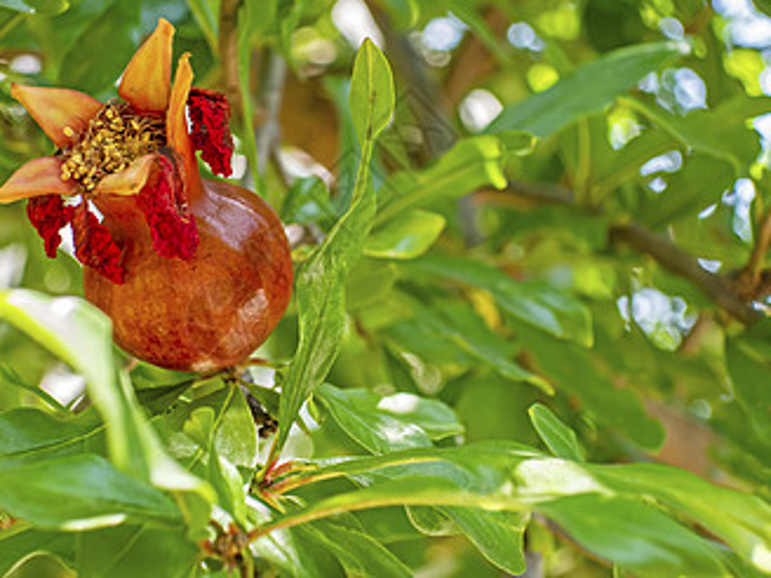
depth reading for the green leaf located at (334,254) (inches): 11.1
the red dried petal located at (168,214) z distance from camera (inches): 10.8
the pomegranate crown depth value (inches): 11.3
